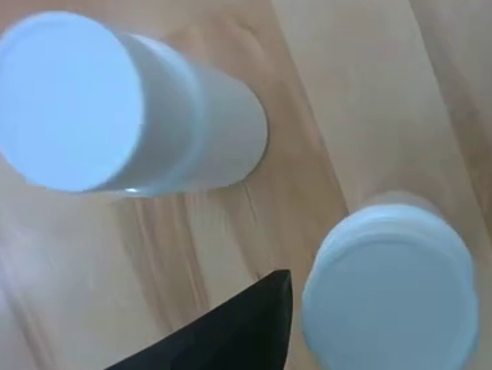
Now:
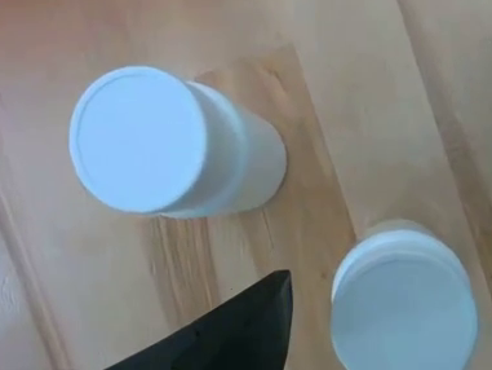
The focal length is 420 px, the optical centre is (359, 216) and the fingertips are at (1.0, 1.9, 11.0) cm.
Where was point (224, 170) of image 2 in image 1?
[176, 137]
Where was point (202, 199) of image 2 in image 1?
[154, 174]
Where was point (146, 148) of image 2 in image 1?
[72, 113]
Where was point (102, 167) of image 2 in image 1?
[23, 139]
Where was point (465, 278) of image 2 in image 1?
[467, 259]
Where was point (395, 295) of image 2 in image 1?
[378, 284]
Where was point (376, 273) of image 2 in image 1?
[358, 255]
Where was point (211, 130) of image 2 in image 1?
[149, 86]
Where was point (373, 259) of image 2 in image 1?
[354, 238]
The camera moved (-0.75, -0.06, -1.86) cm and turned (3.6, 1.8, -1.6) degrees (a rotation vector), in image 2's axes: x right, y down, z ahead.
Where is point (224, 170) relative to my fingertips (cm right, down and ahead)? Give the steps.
In image 1: (176, 137)
Lens distortion: small
With the camera's turn undone = (176, 137) rotated by (-3.6, -1.8, 1.6) degrees = (164, 158)
Disparity in x = 164 − 224 = -60 px
Pixels from centre = 164 − 359 = -195 px
Depth = (focal length × move right − pixels from centre × move ahead) ÷ disparity = (420 × (-0.75) − (-195) × (-1.86)) ÷ (-60) = (-315 − 362.7) ÷ (-60) = -677.7 ÷ (-60) = 11.3 cm
Right of the camera = (x − centre x) × depth ÷ focal length = (224 − 359) × 11.3 ÷ 420 = -3.6 cm
Down from the camera = (y − centre y) × depth ÷ focal length = (170 − 216) × 11.3 ÷ 420 = -1.2 cm
Offset = (right, down, depth) − fingertips = (-3.6, -1.2, 11.3) − (1.0, 1.9, 11.0) = (-4.6, -3.1, 0.3) cm
Would closing now pinch that exact spot? no
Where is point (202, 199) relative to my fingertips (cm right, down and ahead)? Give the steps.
In image 1: (154, 174)
Lens distortion: small
With the camera's turn undone = (154, 174) rotated by (-3.6, -1.8, 1.6) degrees = (139, 194)
Disparity in x = 139 − 202 = -63 px
Pixels from centre = 139 − 359 = -220 px
Depth = (focal length × move right − pixels from centre × move ahead) ÷ disparity = (420 × (-0.75) − (-220) × (-1.86)) ÷ (-63) = (-315 − 409.2) ÷ (-63) = -724.2 ÷ (-63) = 11.5 cm
Right of the camera = (x − centre x) × depth ÷ focal length = (202 − 359) × 11.5 ÷ 420 = -4.3 cm
Down from the camera = (y − centre y) × depth ÷ focal length = (199 − 216) × 11.5 ÷ 420 = -0.5 cm
Offset = (right, down, depth) − fingertips = (-4.3, -0.5, 11.5) − (1.0, 1.9, 11.0) = (-5.3, -2.4, 0.5) cm
Would closing now pinch that exact spot? no
